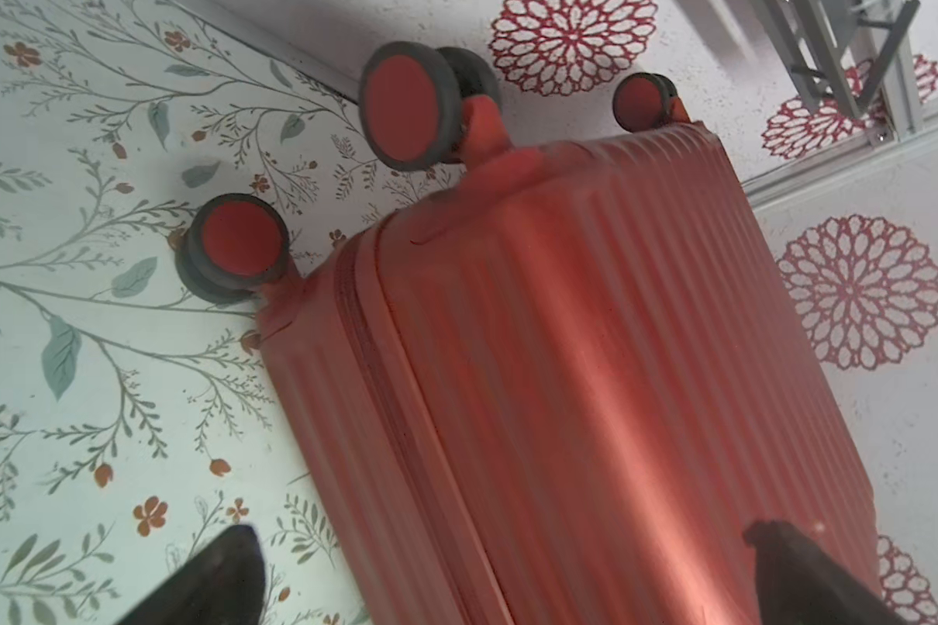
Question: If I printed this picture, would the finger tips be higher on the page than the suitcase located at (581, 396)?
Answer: No.

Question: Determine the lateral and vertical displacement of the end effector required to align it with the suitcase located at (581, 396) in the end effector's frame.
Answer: 2.4 cm to the right / 5.8 cm down.

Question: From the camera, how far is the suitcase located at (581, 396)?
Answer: 21.5 cm.

